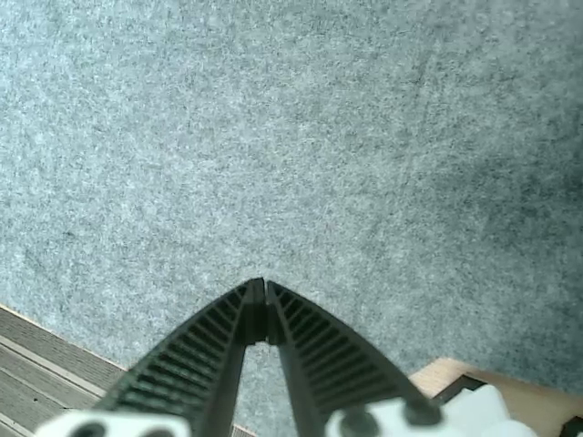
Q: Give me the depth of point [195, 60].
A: 27.4 cm.
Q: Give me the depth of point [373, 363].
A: 9.0 cm.
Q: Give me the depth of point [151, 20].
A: 28.5 cm.
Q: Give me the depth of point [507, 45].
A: 21.4 cm.
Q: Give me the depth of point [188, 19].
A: 27.6 cm.
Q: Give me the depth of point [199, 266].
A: 27.5 cm.
